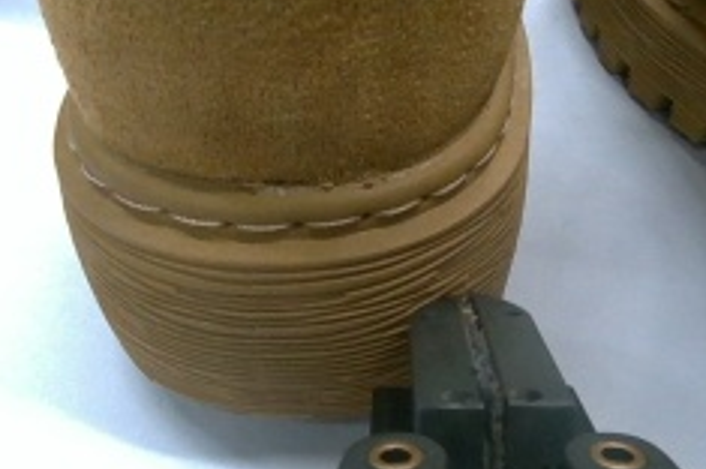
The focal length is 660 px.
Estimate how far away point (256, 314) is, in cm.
8.4
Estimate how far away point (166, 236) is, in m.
0.077
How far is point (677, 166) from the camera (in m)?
0.171
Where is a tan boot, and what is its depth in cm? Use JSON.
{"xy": [289, 136], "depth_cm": 7.9}
